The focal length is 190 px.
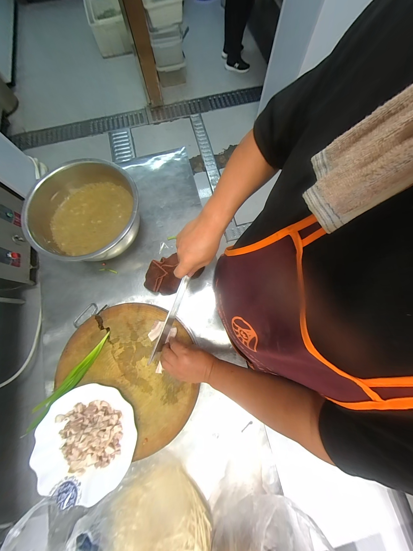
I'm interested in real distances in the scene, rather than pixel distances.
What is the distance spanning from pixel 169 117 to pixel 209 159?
729 millimetres

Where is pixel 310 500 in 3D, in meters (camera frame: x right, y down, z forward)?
(0.669, 1.451, 1.193)

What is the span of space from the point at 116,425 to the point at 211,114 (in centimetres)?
251.2

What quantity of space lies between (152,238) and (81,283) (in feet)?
0.93

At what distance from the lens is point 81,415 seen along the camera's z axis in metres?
0.44

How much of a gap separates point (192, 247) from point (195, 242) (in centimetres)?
1.1

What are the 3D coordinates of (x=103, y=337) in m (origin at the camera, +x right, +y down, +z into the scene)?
(-0.276, 0.167, 0.497)

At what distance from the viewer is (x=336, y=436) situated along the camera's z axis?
24.4 centimetres

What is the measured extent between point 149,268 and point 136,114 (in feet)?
7.53

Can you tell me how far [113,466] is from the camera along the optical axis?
416 millimetres

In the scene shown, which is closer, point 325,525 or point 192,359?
point 192,359

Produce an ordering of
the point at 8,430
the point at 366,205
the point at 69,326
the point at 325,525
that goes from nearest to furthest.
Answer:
1. the point at 366,205
2. the point at 69,326
3. the point at 325,525
4. the point at 8,430

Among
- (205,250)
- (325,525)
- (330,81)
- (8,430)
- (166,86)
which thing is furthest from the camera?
(166,86)

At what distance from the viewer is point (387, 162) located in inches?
5.18

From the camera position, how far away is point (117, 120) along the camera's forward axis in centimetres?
203.3

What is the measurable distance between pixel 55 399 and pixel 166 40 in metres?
2.90

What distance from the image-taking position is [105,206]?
0.63 metres

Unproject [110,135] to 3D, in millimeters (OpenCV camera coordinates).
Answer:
(-999, -1456, 1924)

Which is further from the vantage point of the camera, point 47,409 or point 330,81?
point 47,409

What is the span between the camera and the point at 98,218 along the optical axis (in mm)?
620

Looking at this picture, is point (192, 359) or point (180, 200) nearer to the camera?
point (192, 359)

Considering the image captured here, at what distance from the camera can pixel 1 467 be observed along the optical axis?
1385 mm

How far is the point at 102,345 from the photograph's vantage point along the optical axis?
1.626ft
